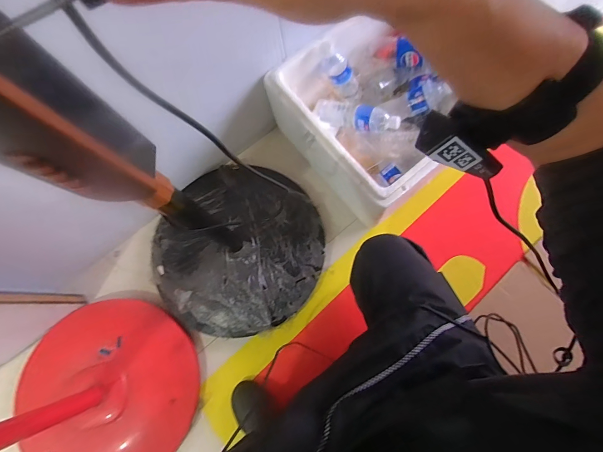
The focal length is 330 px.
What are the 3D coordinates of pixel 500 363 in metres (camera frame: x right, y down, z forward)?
(0.325, 0.224, 0.522)

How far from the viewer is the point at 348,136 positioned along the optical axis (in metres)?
0.93

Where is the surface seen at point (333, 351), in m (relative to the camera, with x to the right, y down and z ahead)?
(0.080, 0.308, 0.818)

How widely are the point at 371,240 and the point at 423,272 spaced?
122mm

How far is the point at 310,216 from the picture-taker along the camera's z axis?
0.87 meters

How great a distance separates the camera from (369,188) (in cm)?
67.2

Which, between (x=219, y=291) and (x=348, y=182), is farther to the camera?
(x=219, y=291)

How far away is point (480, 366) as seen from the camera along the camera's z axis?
1.620 feet

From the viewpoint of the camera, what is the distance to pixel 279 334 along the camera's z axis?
84.3 cm

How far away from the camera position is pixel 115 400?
81.6 cm

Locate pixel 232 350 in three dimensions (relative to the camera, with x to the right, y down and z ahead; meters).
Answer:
(-0.171, 0.314, 0.869)

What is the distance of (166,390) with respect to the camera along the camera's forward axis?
827 mm

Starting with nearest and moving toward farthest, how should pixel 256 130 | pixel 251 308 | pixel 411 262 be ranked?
pixel 411 262, pixel 251 308, pixel 256 130

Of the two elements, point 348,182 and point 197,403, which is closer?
point 348,182

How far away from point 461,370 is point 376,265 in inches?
8.50

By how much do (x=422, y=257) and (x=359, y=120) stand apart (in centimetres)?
40.4

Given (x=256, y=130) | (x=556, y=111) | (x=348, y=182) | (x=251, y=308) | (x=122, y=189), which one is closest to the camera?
(x=556, y=111)

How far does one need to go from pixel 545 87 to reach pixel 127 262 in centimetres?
101.2

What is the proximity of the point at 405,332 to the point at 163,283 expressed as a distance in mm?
621

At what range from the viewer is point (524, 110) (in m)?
0.20

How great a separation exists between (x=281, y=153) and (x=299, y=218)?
0.694ft

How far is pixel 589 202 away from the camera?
0.617ft

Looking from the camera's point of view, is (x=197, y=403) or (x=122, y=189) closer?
(x=122, y=189)
